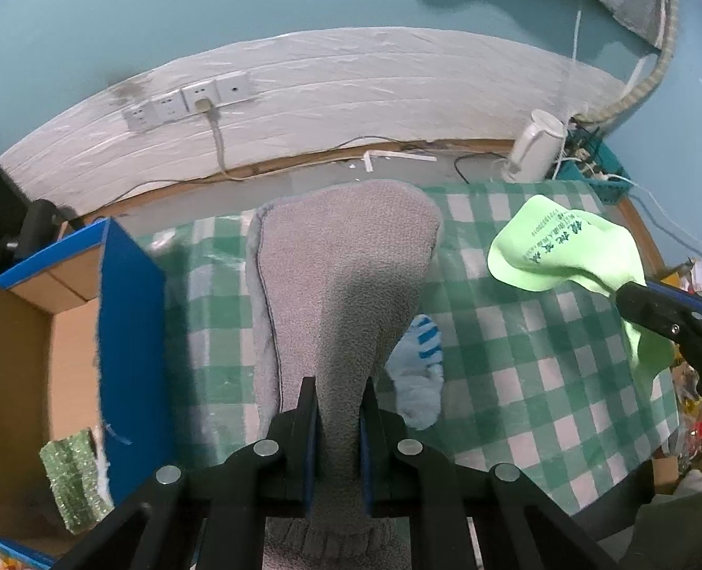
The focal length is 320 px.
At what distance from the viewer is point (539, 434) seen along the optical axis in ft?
0.84

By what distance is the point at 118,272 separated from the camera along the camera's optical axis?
216mm

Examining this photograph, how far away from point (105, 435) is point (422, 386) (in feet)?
0.78

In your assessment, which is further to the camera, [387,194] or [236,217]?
[236,217]

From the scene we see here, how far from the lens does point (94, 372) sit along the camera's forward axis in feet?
0.86

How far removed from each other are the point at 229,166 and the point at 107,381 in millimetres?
820

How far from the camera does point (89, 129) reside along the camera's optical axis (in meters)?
0.56

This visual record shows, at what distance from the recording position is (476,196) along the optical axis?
1.191 ft

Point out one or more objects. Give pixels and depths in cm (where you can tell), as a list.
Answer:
- grey sock (336, 286): 12.1 cm
- open box (127, 317): 21.6 cm
- lime cloth (565, 255): 14.0 cm
- sparkly green sponge (73, 479)

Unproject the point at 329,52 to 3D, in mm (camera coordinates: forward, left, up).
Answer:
(606, 40, 548)

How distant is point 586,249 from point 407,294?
100 millimetres

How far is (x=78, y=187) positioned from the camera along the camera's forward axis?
68.6 centimetres

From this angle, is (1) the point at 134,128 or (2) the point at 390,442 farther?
(1) the point at 134,128

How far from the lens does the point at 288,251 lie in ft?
0.53

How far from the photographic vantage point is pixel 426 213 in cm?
16.4

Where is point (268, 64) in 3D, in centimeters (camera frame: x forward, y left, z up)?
(59.9, 18.2, 51.8)

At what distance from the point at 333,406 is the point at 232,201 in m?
0.86
